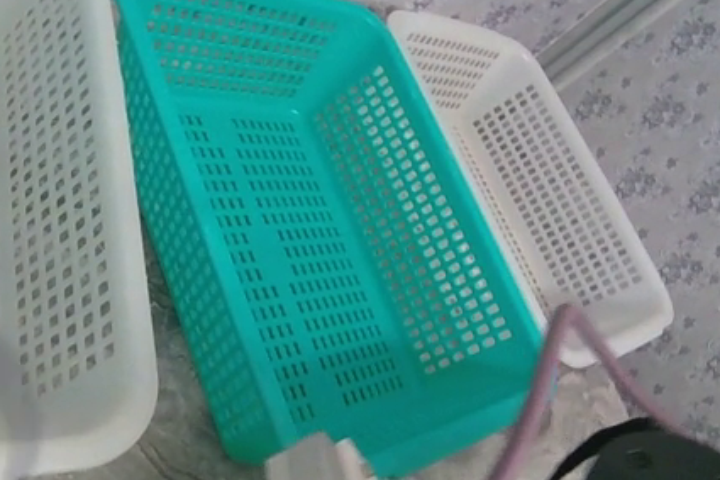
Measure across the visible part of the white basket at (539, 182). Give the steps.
Actual span ≈ 35.5 cm
Opposite edges: (450, 19), (629, 350)
Span in the image = √((629 - 450)² + (350 - 19)²) = 376 px
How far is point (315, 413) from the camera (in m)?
0.467
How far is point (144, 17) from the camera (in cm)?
44.6
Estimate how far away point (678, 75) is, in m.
0.758
